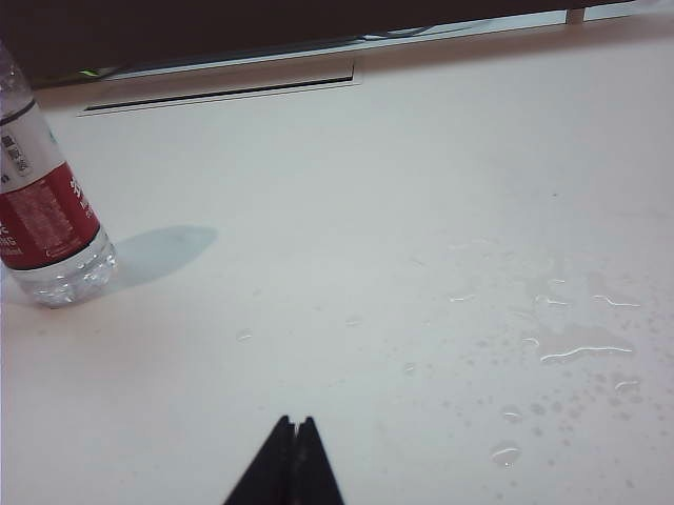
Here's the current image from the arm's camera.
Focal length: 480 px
- Which one is more in the foreground, the spot at pixel (103, 33) or the spot at pixel (273, 167)?
A: the spot at pixel (273, 167)
B: the spot at pixel (103, 33)
- A
- Tell me the distance from the camera to the spot at pixel (354, 461).
A: 8.5 inches
B: 12.3 inches
- A
- Is the spot at pixel (248, 355) further away from the camera than the spot at pixel (84, 102)?
A: Yes
B: No
- B
- For the spot at pixel (94, 259) and the spot at pixel (194, 388), whose distance to the camera is larger?
A: the spot at pixel (194, 388)
B: the spot at pixel (94, 259)
- B
- how far is it the spot at pixel (84, 102) to the spot at pixel (194, 388)
A: 15.7 inches
B: 24.0 inches
- B
